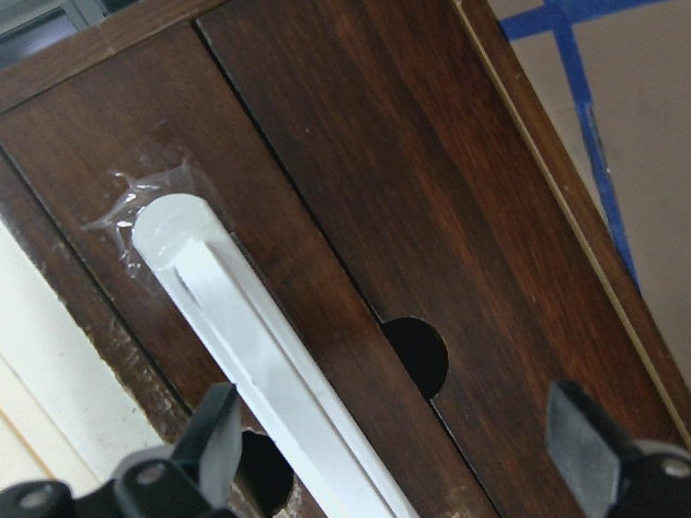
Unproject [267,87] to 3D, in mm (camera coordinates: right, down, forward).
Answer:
(-30, -67, 201)

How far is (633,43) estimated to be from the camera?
17.3 centimetres

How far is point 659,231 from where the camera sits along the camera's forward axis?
21.1cm

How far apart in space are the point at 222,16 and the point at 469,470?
0.693ft

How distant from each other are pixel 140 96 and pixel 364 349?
0.130 metres

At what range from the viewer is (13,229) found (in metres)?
0.183

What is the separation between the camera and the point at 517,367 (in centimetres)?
22.5

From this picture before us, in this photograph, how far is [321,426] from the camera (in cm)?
17.2

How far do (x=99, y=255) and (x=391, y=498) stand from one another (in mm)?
137

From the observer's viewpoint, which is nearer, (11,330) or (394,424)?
(11,330)

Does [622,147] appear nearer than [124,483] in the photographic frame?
No

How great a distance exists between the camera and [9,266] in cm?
18.4

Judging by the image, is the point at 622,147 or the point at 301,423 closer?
the point at 301,423

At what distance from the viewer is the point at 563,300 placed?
0.752 feet

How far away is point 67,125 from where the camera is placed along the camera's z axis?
185 millimetres

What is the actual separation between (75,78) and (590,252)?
0.732 ft

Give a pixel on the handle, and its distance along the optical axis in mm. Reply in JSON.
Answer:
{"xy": [249, 346], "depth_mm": 167}

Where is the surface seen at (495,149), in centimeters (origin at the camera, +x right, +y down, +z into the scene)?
(6.5, -4.8, 22.2)
